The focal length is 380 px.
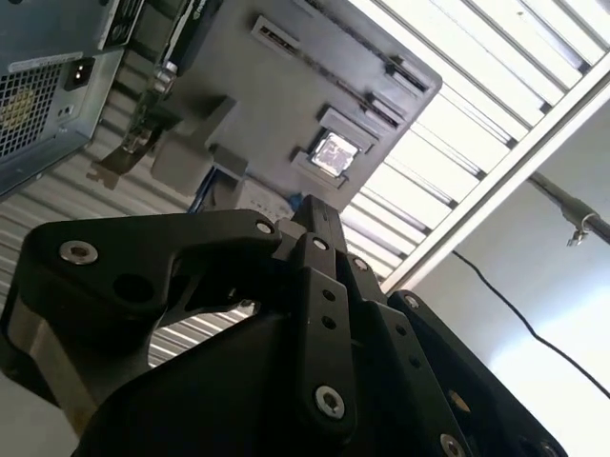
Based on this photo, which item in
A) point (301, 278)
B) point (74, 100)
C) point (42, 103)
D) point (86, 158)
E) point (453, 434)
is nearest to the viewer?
point (453, 434)

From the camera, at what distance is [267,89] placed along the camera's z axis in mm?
327

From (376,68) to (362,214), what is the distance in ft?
0.484

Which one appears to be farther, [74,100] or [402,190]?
[402,190]

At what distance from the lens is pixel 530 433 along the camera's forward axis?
0.262ft

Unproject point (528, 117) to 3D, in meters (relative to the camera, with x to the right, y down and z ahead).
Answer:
(0.207, -0.102, 0.345)

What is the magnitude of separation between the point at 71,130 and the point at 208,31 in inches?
5.85

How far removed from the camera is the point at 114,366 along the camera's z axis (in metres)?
0.067

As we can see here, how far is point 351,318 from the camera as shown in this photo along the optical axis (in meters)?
0.103

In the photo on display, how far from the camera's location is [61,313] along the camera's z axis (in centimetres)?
6.6

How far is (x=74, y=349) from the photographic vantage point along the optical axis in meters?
0.066

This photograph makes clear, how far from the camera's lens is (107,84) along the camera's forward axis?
0.325 meters

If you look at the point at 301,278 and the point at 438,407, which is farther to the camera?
the point at 301,278

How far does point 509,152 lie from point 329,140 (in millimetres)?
179

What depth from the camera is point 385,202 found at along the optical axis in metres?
0.393

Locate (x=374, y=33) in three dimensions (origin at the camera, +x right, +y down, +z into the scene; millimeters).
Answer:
(57, -158, 304)

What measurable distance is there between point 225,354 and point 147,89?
0.239m

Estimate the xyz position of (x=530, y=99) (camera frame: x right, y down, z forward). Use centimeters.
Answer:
(20.4, -11.6, 33.7)

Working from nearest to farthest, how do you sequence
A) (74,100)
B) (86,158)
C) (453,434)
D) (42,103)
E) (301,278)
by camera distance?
(453,434) → (301,278) → (42,103) → (74,100) → (86,158)

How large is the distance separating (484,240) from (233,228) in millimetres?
597

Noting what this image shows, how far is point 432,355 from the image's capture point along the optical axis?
101 mm
